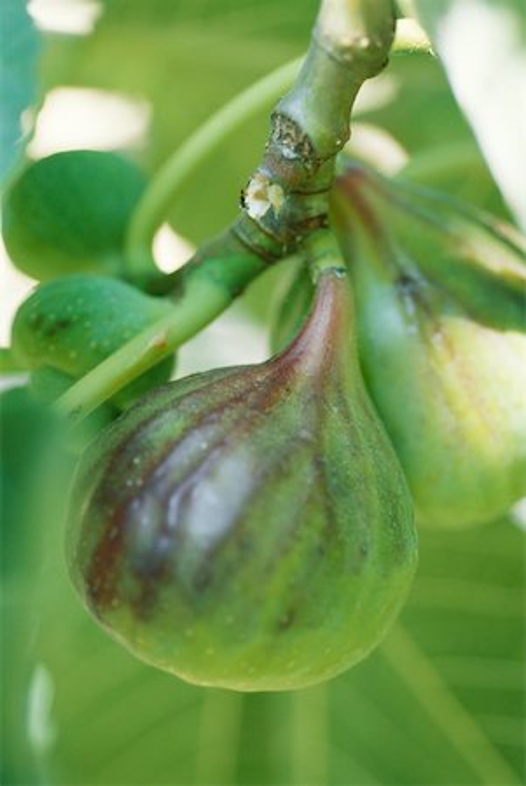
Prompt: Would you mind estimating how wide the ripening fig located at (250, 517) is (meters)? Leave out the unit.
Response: 0.050

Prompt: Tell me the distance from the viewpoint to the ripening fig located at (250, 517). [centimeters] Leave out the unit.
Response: 35.0

